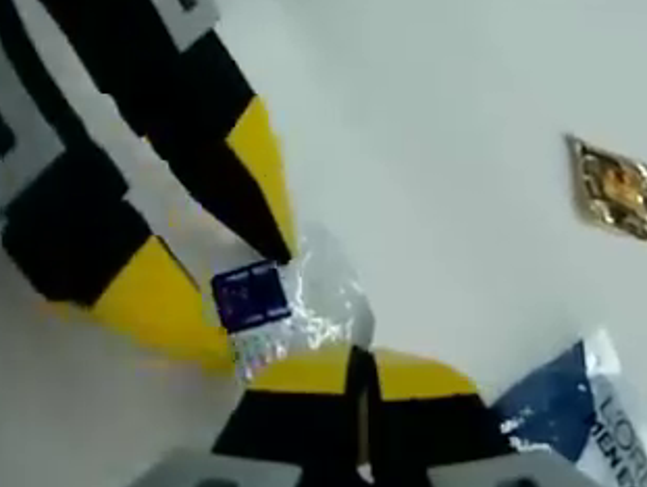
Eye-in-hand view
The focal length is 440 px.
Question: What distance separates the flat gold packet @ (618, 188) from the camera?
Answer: 190 millimeters

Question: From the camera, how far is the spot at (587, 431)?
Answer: 117 millimeters

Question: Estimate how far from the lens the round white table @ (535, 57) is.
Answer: 255 millimeters

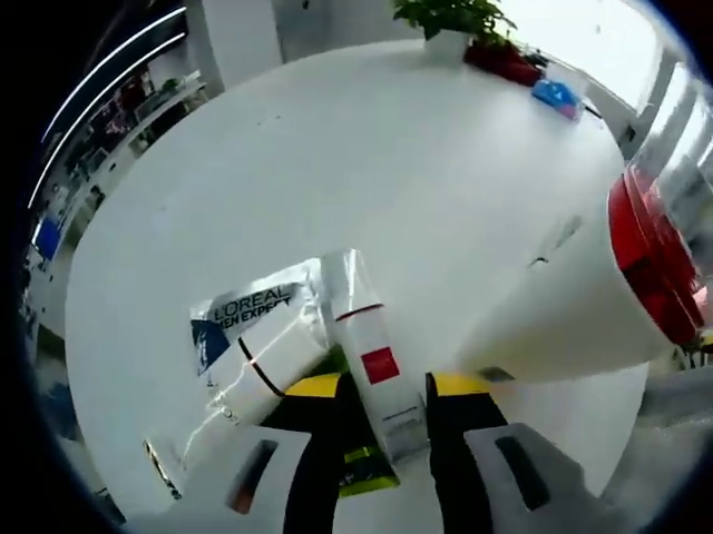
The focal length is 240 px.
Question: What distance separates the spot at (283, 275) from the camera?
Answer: 163 millimeters

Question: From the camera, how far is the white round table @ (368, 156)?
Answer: 226 millimeters

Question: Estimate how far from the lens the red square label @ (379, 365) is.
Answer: 108 millimeters

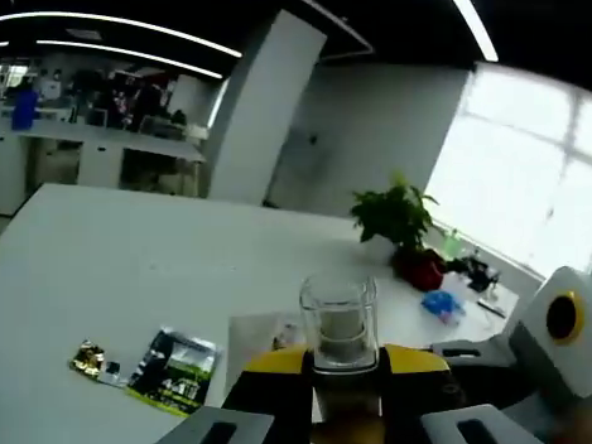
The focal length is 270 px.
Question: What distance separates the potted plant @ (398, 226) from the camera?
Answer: 931 millimeters

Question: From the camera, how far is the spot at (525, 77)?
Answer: 1491 millimeters

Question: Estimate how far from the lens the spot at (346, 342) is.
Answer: 87 millimeters

